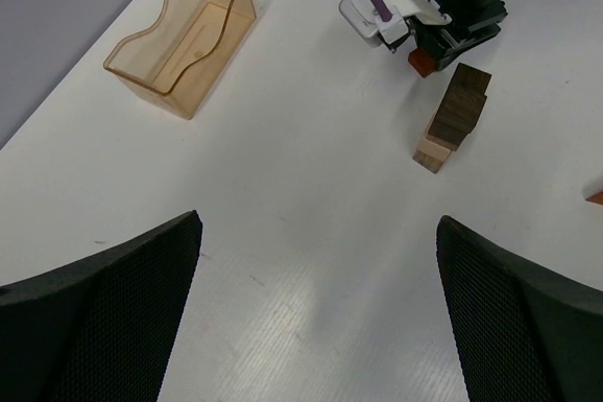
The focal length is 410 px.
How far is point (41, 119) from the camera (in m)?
0.46
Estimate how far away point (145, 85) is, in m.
0.40
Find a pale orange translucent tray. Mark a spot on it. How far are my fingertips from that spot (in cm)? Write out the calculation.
Where the fingertips would meet: pixel (316, 223), depth: about 14.9 cm
Pale orange translucent tray: pixel (170, 63), depth: about 47.2 cm
Ahead = object depth - fingertip depth = 47.2 - 14.9 = 32.3 cm
Right of the fingertips: about -18.2 cm
Down from the fingertips: about -14.7 cm
Total distance = sqrt(ahead^2 + right^2 + down^2) = sqrt(32.3^2 + (-18.2)^2 + (-14.7)^2) = 39.9 cm
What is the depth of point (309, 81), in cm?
46.1
